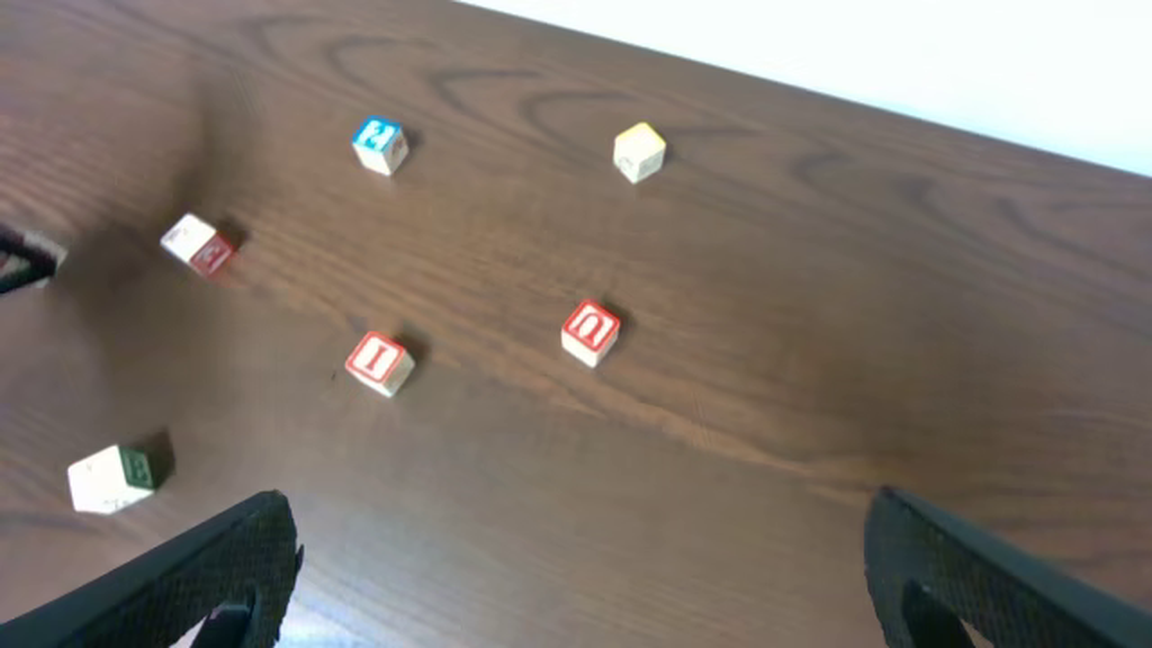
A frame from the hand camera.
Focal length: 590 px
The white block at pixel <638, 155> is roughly 3.8 cm across.
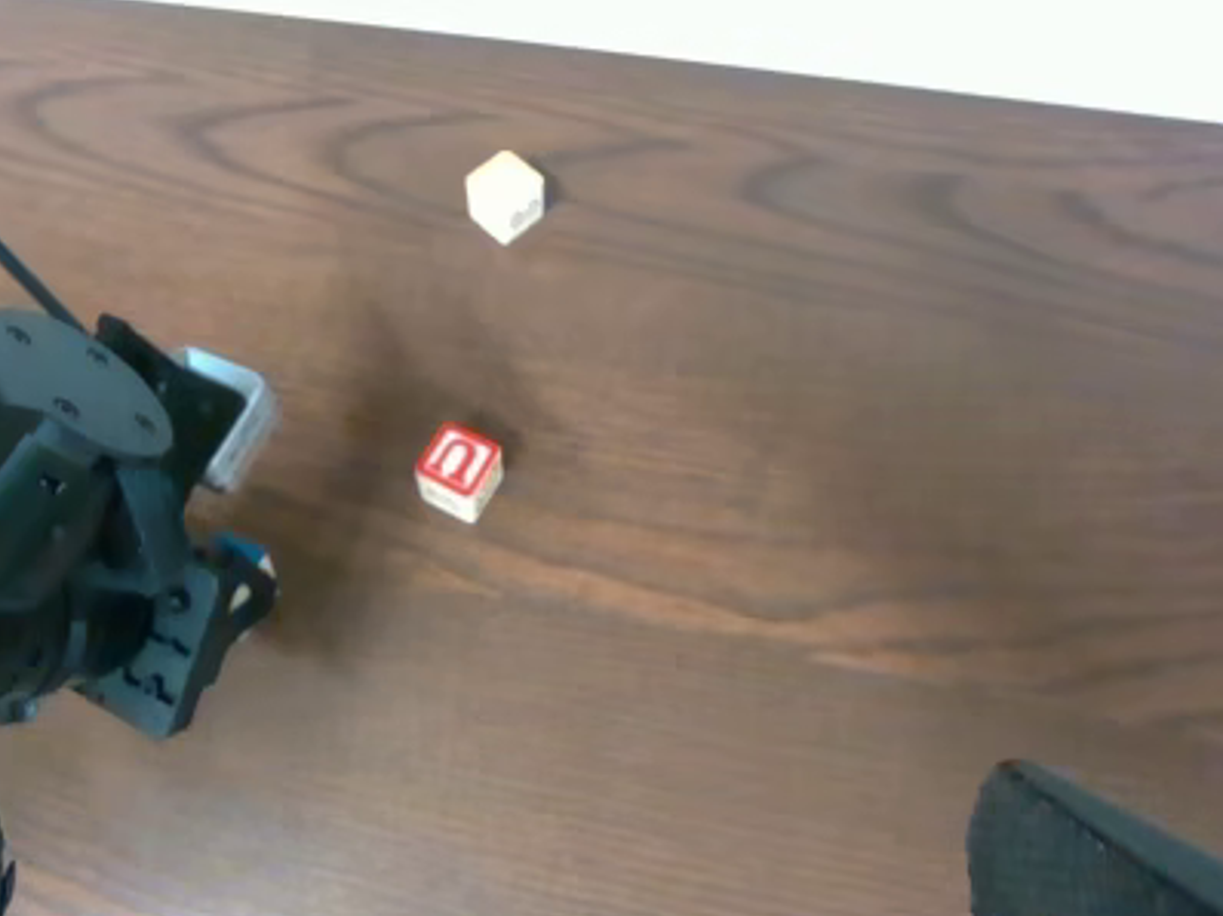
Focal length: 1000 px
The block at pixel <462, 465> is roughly 3.7 cm across.
